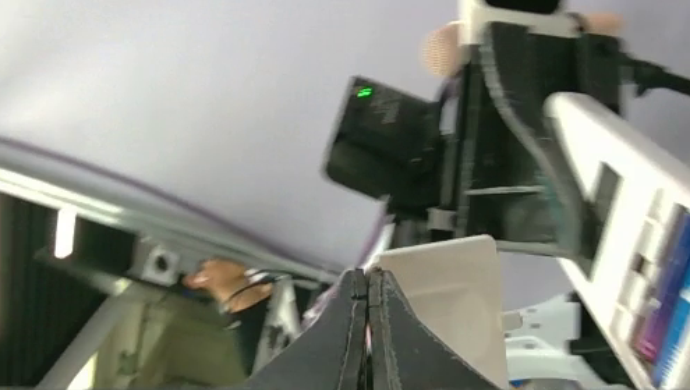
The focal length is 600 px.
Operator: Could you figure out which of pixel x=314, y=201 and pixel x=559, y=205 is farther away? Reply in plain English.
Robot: Pixel x=314, y=201 is more distant.
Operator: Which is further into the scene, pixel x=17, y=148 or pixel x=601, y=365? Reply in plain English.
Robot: Pixel x=17, y=148 is the farther one.
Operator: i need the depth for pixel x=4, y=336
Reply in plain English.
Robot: 349.8 cm.
